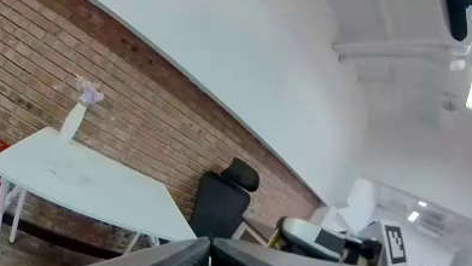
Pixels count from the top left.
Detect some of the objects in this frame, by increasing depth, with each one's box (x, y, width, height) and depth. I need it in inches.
- white vase: [49, 103, 39, 82], 23.9 in
- purple flower: [77, 79, 27, 27], 30.5 in

